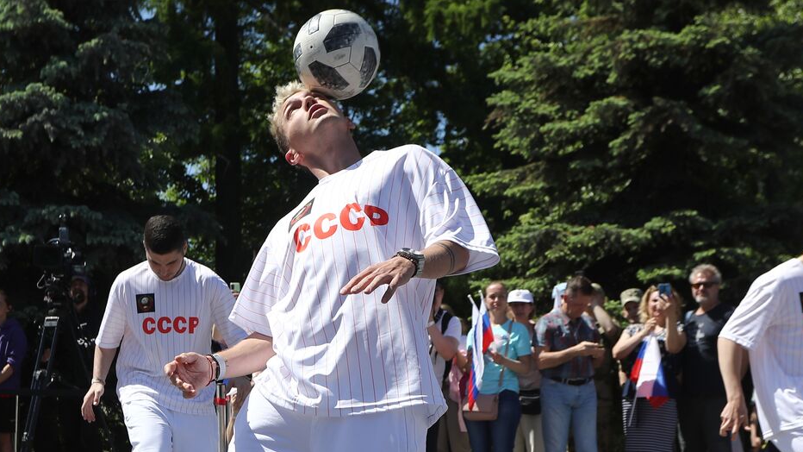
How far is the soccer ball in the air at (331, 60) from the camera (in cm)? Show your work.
Edge pixels: (337, 9), (337, 99)
Physical size ≈ 29.6 cm
Size in the image = 99 - 9 = 90 px
Focal length ≈ 1270 px
Depth = focal length · physical size / size in the image = 1270 · 29.6 / 90 = 417.7 cm
